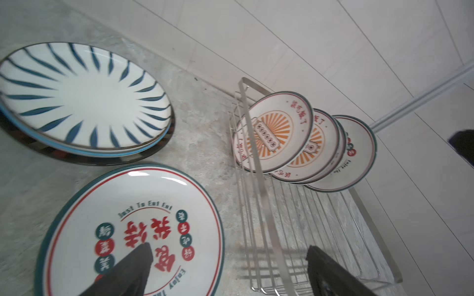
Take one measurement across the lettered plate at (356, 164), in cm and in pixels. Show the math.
True size ≈ 17.5 cm
Opposite edges: (332, 191), (360, 120)
Size in pixels = √((360 - 332)² + (191 - 120)²) = 76 px
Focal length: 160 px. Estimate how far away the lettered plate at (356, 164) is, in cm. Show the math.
Depth = focal length × true size / size in pixels = 160 × 17.5 / 76 = 36.8 cm
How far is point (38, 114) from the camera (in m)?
0.20
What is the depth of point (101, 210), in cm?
19.7
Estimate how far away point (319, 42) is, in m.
0.48
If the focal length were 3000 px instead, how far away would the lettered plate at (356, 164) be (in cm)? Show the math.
Depth = focal length × true size / size in pixels = 3000 × 17.5 / 76 = 690.8 cm
